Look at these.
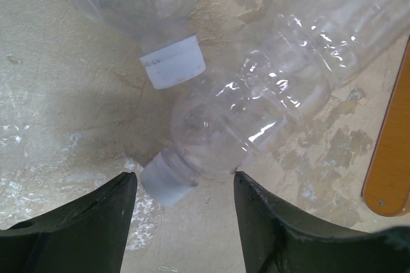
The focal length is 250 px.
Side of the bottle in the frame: right.
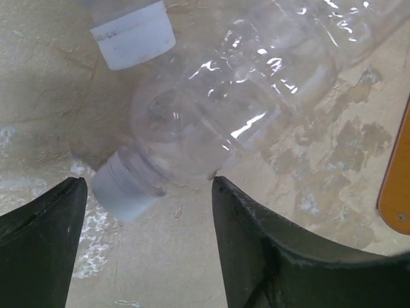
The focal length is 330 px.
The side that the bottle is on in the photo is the right.
